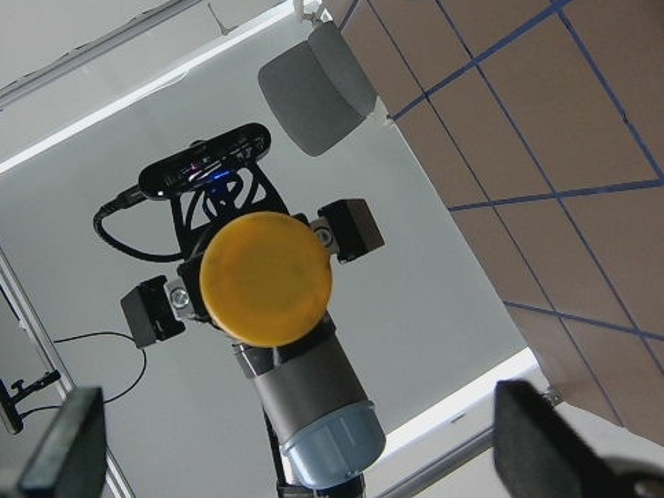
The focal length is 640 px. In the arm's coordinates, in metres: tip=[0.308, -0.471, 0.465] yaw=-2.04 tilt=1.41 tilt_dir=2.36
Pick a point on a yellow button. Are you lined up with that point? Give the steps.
Yellow button: pixel (266, 270)
Where the gripper would land, going straight down: right of the image
Offset right in the image ≈ -0.033 m
Offset up in the image ≈ -0.022 m
Image right, in the arm's axes = (cos(yaw), sin(yaw)) = (cos(-2.04), sin(-2.04)) = (-0.452, -0.892)
Image up, in the arm's axes = (-sin(yaw), cos(yaw)) = (0.892, -0.452)
Move = offset right * image right + offset up * image up = -0.033 * (-0.452, -0.892) + (-0.022) * (0.892, -0.452) = (-0.005, 0.039) m
Target = tip + move = (0.308, -0.471) + (-0.005, 0.039) = (0.303, -0.432) m
Length of the move = sqrt((-0.005)^2 + 0.039^2) = 0.039 m
Lined up (within 0.02 m)? 0.039 >= 0.02, so no
